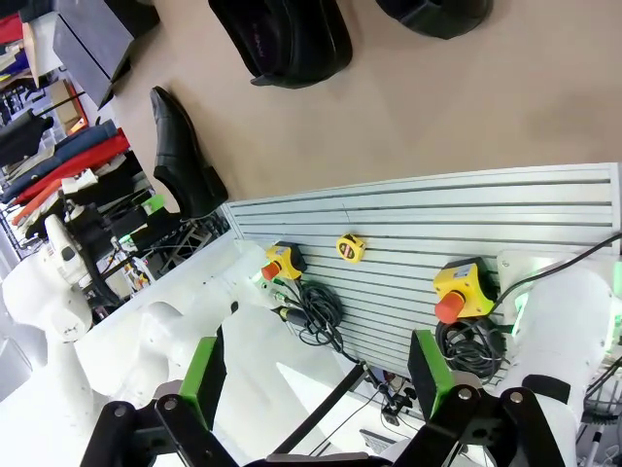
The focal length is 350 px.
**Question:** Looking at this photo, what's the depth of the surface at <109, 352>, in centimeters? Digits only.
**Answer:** 140.9

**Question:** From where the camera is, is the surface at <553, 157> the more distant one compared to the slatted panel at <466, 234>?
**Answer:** No

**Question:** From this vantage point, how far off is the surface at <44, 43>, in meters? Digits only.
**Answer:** 2.198

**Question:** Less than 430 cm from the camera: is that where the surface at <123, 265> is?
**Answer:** Yes

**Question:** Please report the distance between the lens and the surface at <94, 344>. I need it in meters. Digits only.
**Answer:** 1.407

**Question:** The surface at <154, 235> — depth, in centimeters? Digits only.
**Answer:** 285.3

